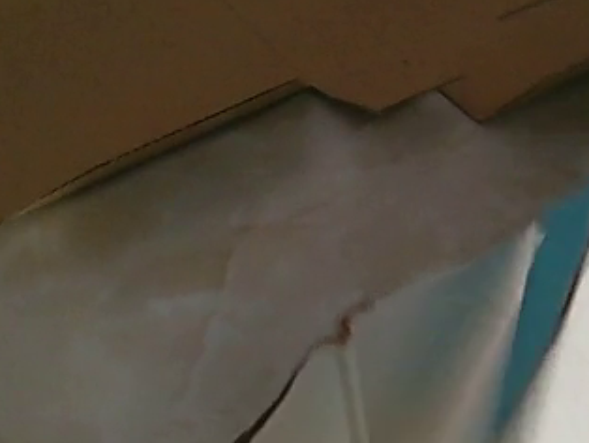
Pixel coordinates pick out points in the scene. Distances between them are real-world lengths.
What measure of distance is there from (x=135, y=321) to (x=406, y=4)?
21.4 centimetres

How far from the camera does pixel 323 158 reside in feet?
0.999

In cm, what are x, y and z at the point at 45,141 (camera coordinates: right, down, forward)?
(-10.2, -3.2, 32.3)

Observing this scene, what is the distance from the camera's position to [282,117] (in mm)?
325

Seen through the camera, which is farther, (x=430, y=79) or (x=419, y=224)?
(x=430, y=79)

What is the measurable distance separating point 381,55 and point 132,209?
0.134 metres

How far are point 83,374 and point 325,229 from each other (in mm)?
97

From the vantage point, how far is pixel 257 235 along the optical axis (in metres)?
0.278

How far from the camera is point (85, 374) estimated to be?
244 millimetres

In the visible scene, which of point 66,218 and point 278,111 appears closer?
point 66,218

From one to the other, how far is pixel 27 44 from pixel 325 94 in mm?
150

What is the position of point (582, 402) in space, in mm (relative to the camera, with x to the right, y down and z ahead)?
(85, 54, 208)

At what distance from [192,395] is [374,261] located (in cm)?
7.8

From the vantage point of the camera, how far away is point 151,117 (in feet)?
1.073

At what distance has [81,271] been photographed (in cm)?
27.6

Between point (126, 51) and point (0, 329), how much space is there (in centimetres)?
15.5

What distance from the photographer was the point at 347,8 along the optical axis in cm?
37.4

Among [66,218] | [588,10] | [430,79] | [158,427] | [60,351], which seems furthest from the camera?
[588,10]

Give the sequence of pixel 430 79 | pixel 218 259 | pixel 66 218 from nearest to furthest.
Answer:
pixel 218 259, pixel 66 218, pixel 430 79

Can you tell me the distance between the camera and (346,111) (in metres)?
0.324

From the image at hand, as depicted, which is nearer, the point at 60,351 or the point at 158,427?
the point at 158,427

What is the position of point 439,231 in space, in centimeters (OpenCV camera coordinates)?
(5.4, 0.4, 27.0)

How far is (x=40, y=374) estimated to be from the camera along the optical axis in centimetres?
24.6
